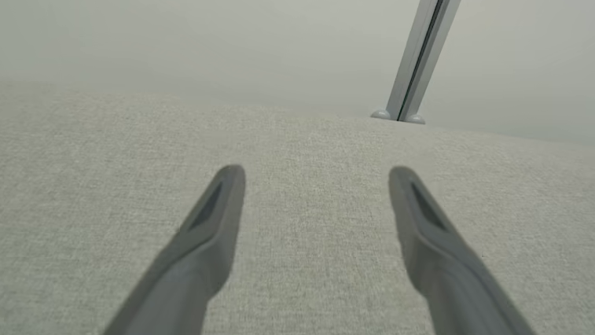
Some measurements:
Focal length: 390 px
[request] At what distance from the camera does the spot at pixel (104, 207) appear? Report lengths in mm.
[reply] I'd say 240 millimeters.
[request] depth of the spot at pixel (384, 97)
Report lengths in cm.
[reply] Roughly 70.8 centimeters from the viewpoint.
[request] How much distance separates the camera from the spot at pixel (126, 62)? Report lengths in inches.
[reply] Roughly 26.2 inches.
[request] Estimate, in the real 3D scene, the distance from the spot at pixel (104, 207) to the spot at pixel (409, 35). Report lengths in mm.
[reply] Close to 566 millimeters.
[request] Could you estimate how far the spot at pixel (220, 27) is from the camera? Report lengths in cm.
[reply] It's 63.0 centimeters away.
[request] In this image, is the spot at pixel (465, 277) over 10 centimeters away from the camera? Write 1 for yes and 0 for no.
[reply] 0
